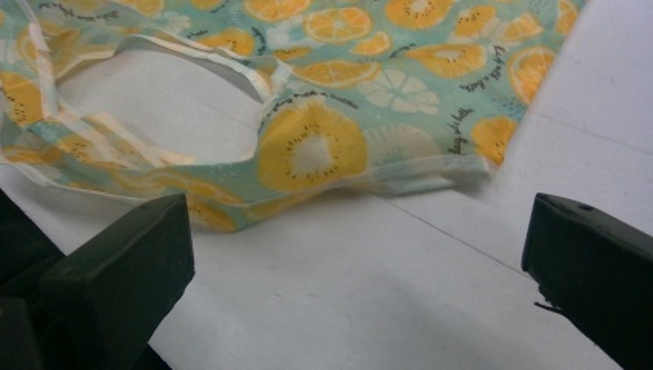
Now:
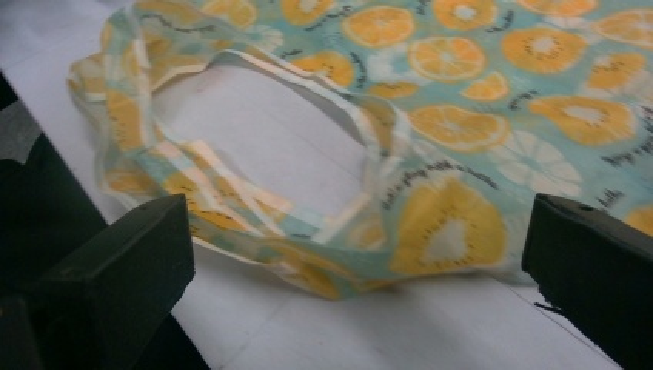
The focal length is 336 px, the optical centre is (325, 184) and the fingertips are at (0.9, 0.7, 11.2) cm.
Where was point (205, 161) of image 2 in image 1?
[107, 128]
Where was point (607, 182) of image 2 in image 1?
[462, 103]
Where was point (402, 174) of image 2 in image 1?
[274, 105]
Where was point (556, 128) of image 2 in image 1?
[422, 66]
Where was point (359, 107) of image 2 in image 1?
[256, 69]
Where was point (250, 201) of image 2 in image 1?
[152, 158]
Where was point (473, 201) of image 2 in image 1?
[335, 119]
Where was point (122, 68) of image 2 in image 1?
[17, 51]
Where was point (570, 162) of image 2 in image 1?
[433, 91]
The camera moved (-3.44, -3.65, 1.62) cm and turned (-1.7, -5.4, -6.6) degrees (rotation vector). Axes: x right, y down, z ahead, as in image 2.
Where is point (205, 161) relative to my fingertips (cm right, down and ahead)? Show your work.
Match in image 1: (107, 128)
Lens distortion: small
Without the rotation = (107, 128) rotated by (1.7, 5.4, 6.6) degrees = (156, 99)
Disparity in y = 99 - 161 = -62 px
Pixels from centre = 99 - 184 = -85 px
Depth = (focal length * move down - pixels from centre * move ahead) / disparity = (336 * (-3.65) - (-85) * 1.62) / (-62) = (-1226.4 - (-137.7)) / (-62) = -1088.7 / (-62) = 17.6 cm
Right of the camera = (x - centre x) * depth / focal length = (205 - 325) * 17.6 / 336 = -6.3 cm
Down from the camera = (y - centre y) * depth / focal length = (161 - 184) * 17.6 / 336 = -1.2 cm
Offset = (right, down, depth) - fingertips = (-6.3, -1.2, 17.6) - (0.9, 0.7, 11.2) = (-7.2, -1.9, 6.4) cm
Would the fingertips close on that exact spot? no
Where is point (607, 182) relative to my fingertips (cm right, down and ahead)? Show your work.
Match in image 1: (462, 103)
Lens distortion: small
Without the rotation = (462, 103) rotated by (1.7, 5.4, 6.6) degrees = (511, 107)
Disparity in x = 511 - 607 = -96 px
Pixels from centre = 511 - 325 = 186 px
Depth = (focal length * move right - pixels from centre * move ahead) / disparity = (336 * (-3.44) - 186 * 1.62) / (-96) = (-1155.84 - 301.32) / (-96) = -1457.16 / (-96) = 15.2 cm
Right of the camera = (x - centre x) * depth / focal length = (607 - 325) * 15.2 / 336 = 12.8 cm
Down from the camera = (y - centre y) * depth / focal length = (182 - 184) * 15.2 / 336 = -0.1 cm
Offset = (right, down, depth) - fingertips = (12.8, -0.1, 15.2) - (0.9, 0.7, 11.2) = (11.9, -0.8, 4.0) cm
Would the fingertips close on that exact spot? no
